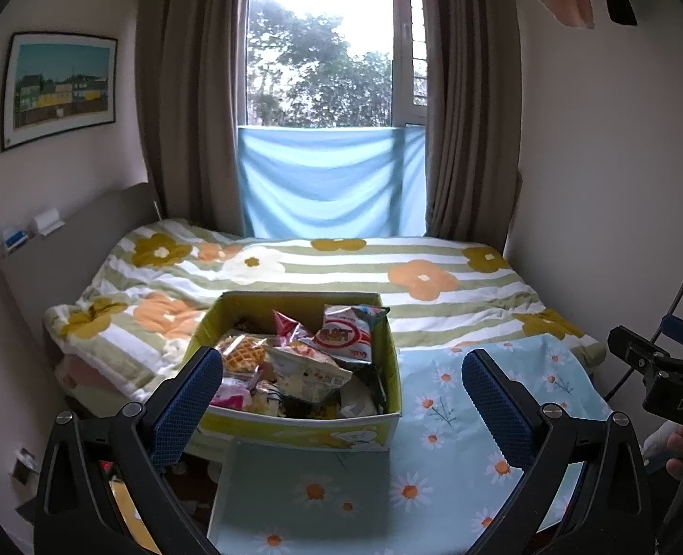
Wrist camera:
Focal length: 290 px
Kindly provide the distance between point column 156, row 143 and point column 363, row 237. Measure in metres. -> 1.381 metres.
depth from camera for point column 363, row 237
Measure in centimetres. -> 168.2 centimetres.
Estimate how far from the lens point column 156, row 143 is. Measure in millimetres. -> 1258 millimetres.
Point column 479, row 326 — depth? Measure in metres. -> 0.894 metres.
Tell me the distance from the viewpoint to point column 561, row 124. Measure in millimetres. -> 878 millimetres.
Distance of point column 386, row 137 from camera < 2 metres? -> Yes.
